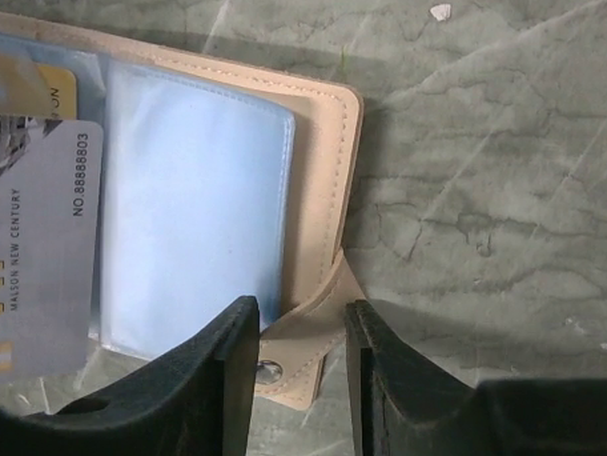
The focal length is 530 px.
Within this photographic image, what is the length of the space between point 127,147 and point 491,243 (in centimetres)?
10.5

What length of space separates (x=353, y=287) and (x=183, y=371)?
7.0 cm

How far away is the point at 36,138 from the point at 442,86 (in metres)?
0.107

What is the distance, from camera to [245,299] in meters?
0.142

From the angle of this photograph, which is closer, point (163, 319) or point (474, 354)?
point (474, 354)

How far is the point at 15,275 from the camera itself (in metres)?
0.152

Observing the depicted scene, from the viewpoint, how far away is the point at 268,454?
18.4 cm

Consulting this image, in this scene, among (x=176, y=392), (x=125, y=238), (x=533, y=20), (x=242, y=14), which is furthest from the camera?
(x=125, y=238)

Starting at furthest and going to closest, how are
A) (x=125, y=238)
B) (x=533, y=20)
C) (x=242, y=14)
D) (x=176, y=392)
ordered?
(x=125, y=238) → (x=242, y=14) → (x=533, y=20) → (x=176, y=392)

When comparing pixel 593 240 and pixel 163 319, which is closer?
pixel 593 240

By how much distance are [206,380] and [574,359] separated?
4.09 inches

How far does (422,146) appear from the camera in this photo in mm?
134

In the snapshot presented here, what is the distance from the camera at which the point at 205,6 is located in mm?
141

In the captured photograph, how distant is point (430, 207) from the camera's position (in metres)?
0.138

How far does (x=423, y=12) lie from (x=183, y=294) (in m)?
0.104

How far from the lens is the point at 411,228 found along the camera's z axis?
142mm

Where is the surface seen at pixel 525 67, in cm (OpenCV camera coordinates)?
(5.2, -3.7, 12.1)

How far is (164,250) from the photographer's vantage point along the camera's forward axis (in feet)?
0.523

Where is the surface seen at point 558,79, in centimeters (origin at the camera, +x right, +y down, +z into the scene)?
(5.9, -3.4, 12.0)

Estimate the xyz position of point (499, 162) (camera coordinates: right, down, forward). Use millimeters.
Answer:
(49, -16, 129)

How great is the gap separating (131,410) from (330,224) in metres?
0.081

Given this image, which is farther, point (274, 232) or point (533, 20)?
point (274, 232)

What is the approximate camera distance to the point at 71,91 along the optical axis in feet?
0.495
